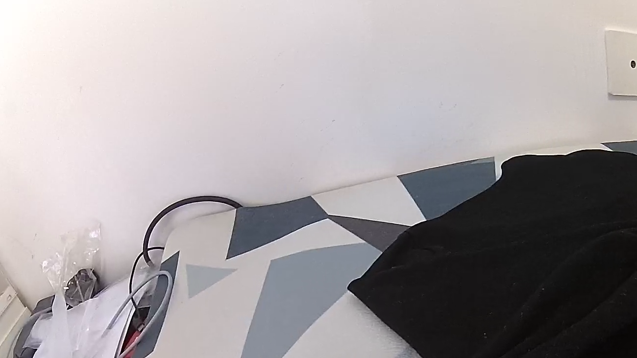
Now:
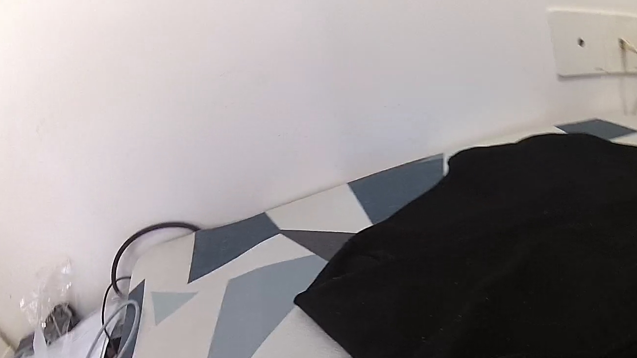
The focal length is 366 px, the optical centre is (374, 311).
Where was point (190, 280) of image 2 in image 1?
[228, 256]
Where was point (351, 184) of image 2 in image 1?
[400, 178]
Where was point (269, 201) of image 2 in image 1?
[313, 186]
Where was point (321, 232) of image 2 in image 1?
[372, 221]
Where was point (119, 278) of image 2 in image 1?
[151, 248]
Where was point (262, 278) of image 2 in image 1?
[309, 261]
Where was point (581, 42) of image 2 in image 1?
[633, 64]
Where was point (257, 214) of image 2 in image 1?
[303, 197]
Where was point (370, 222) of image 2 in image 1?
[424, 216]
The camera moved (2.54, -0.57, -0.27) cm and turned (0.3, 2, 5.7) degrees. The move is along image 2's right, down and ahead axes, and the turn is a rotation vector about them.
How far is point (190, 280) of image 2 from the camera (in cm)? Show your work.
Same point in image 1: (228, 256)
Lens distortion: too large to triangulate
Depth ≈ 32.7 cm
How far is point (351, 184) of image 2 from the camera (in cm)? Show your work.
Same point in image 1: (400, 178)
Lens distortion: too large to triangulate
Depth ≈ 36.3 cm
